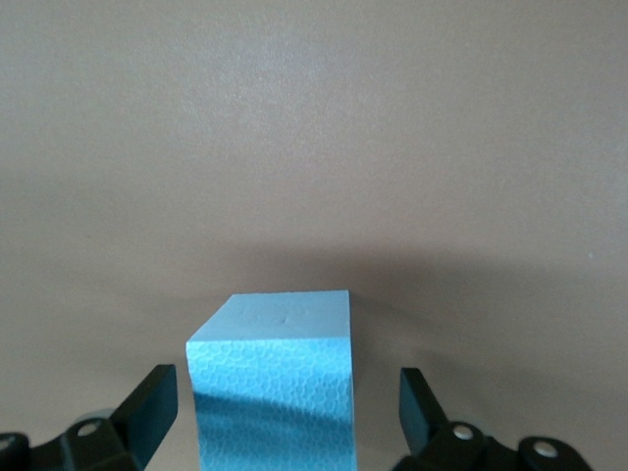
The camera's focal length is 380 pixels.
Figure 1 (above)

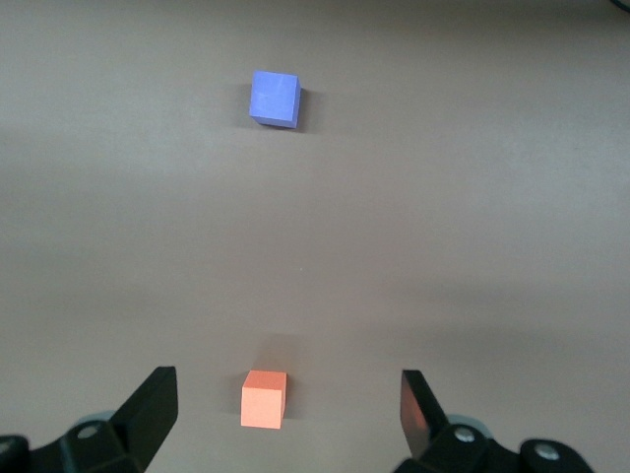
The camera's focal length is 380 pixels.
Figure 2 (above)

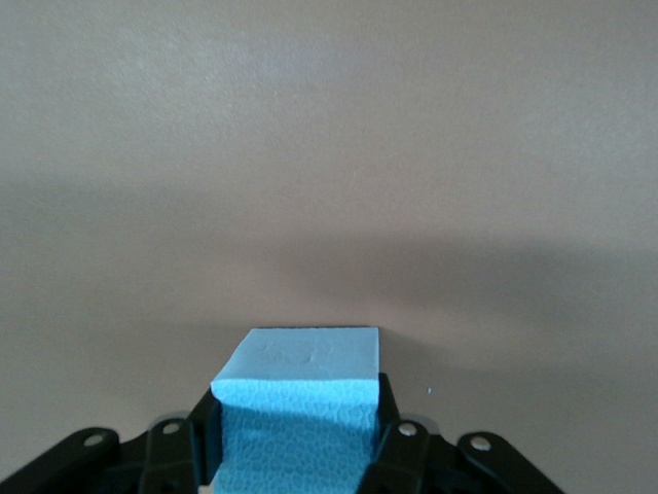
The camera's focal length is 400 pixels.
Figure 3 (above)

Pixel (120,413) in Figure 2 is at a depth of 0.117 m.
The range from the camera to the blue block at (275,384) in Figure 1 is 0.129 m.
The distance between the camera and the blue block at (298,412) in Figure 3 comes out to 0.127 m.
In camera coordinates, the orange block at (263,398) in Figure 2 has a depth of 0.567 m.
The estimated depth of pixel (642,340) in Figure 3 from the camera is 0.171 m.
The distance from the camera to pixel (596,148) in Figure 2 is 0.558 m.
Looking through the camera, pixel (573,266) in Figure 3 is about 0.167 m away.
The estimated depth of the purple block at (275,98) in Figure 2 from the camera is 0.505 m.
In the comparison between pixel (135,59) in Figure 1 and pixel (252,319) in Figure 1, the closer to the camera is pixel (252,319) in Figure 1.
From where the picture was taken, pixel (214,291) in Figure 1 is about 0.193 m away.
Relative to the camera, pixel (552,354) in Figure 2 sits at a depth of 0.596 m.
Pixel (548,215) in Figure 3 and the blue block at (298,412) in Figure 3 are 0.126 m apart.
